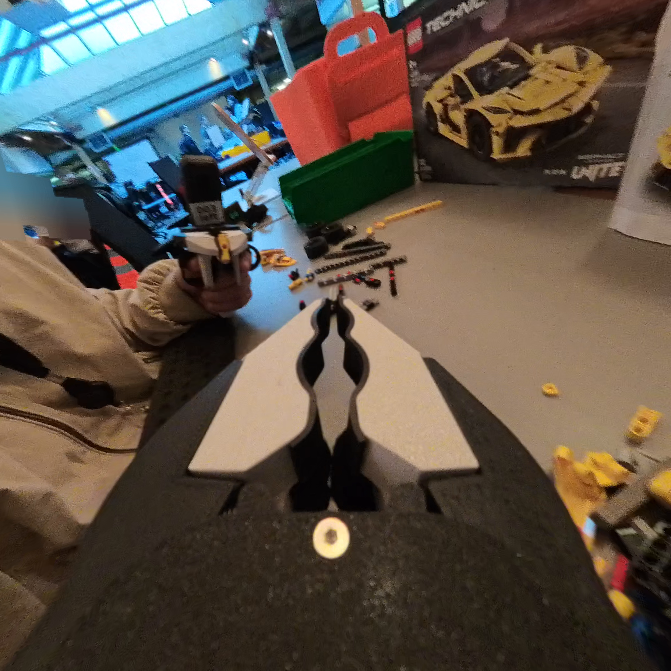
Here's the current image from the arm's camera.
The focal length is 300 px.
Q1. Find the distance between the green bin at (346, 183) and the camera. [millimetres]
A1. 615 millimetres

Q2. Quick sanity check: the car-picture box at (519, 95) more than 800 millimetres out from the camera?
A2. no

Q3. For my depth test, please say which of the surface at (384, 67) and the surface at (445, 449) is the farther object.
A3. the surface at (384, 67)

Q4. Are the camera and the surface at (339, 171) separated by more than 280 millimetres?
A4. yes

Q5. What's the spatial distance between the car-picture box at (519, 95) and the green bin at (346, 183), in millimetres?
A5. 311 millimetres

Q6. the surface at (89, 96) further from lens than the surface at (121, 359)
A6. yes

